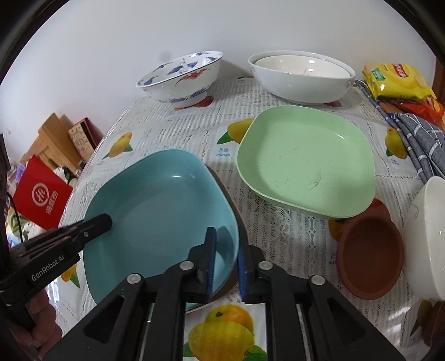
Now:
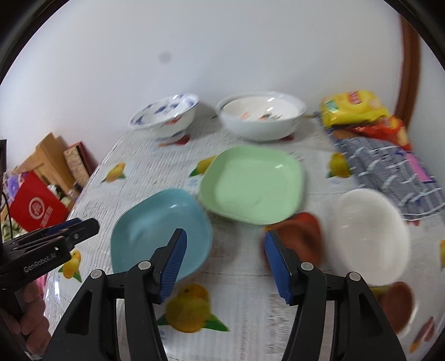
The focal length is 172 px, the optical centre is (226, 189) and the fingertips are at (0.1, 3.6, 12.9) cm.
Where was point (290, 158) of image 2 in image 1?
[351, 125]
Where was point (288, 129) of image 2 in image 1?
[340, 91]
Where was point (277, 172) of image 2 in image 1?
[336, 143]
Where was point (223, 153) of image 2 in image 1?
[262, 114]
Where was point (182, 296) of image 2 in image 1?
[212, 322]
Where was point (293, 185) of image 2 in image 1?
[360, 161]
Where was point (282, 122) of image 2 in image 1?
[336, 82]
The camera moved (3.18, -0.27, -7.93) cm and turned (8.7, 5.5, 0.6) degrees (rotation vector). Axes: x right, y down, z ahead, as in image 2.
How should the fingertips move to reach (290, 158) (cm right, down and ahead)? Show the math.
Match in image 1: (351, 125)
Lens distortion: too large to triangulate
Depth ≈ 25.9 cm
Right of the camera ≈ 10.4 cm
Down from the camera ≈ -5.0 cm
From the fingertips = (right, down, depth) − fingertips = (10.4, -5.0, 25.9) − (0.1, 3.6, 12.9) = (10.3, -8.6, 13.0) cm
Is that point where the fingertips would close? no
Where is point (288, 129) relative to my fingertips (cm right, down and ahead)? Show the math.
Match in image 1: (340, 91)
Lens distortion: too large to triangulate
Depth ≈ 29.5 cm
Right of the camera ≈ 11.7 cm
Down from the camera ≈ -11.4 cm
From the fingertips = (right, down, depth) − fingertips = (11.7, -11.4, 29.5) − (0.1, 3.6, 12.9) = (11.6, -15.0, 16.6) cm
Is that point where the fingertips would close? no
